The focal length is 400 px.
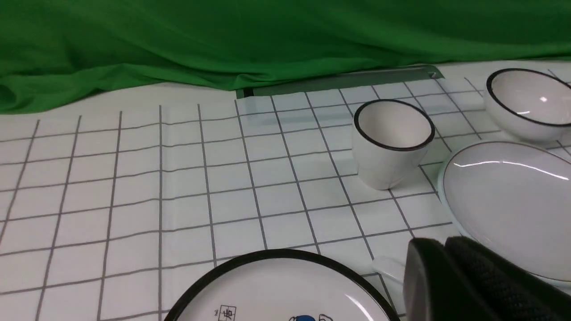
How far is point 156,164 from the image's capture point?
446mm

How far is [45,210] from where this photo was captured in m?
0.40

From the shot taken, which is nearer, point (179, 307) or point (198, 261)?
point (179, 307)

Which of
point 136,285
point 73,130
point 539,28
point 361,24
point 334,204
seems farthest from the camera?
point 539,28

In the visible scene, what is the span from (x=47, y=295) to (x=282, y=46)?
39.6 cm

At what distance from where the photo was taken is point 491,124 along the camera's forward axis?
1.703 ft

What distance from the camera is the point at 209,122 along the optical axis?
19.70 inches

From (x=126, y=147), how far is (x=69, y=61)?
0.521 feet

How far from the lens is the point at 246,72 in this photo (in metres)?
0.55

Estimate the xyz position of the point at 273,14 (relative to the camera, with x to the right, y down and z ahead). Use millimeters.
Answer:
(-17, -194, 519)

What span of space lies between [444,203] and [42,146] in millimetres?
440

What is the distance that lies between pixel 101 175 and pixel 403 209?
320 millimetres

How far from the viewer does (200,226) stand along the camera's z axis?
0.39 m

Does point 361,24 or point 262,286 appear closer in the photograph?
point 262,286

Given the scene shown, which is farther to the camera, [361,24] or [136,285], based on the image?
[361,24]

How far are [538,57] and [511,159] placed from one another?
28.8 centimetres

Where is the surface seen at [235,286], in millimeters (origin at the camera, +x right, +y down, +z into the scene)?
(-43, 101, 337)

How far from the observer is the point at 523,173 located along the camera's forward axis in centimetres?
44.8

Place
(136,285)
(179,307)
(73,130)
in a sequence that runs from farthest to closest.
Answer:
(73,130) → (136,285) → (179,307)

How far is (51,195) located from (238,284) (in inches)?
8.63

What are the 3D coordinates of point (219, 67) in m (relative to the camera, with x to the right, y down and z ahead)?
(-0.092, -0.134, 0.548)

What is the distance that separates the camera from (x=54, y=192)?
0.41 metres

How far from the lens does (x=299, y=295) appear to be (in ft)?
1.11
